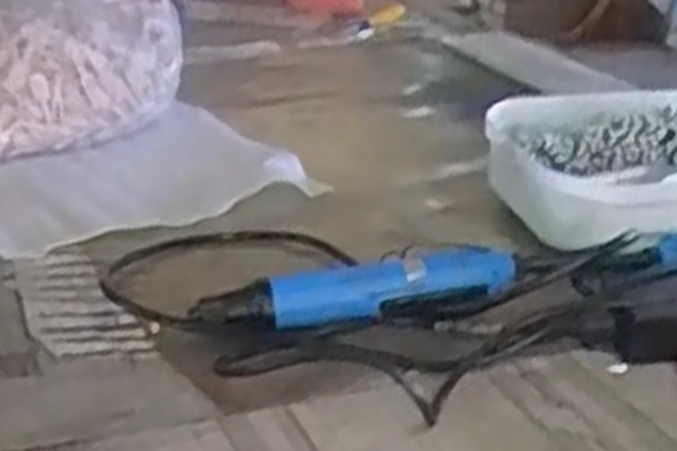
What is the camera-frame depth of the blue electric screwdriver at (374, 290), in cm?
74.1
